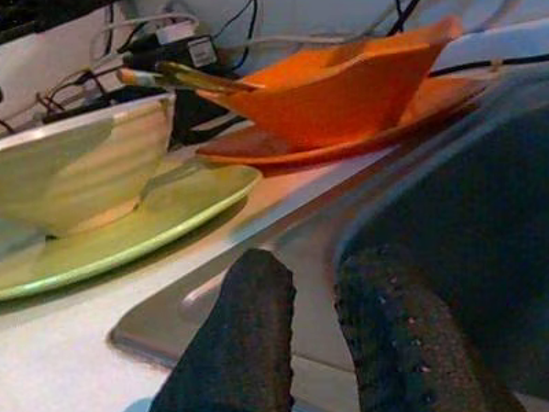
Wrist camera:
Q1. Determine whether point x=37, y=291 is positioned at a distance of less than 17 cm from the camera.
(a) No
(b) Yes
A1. a

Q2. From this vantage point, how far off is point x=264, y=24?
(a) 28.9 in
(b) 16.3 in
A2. a

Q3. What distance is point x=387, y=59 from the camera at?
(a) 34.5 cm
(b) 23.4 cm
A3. a

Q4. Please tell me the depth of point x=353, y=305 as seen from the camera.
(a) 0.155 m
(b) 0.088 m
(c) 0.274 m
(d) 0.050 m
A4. b

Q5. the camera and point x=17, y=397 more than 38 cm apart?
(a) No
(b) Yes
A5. a

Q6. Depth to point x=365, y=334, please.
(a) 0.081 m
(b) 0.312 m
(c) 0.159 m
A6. a

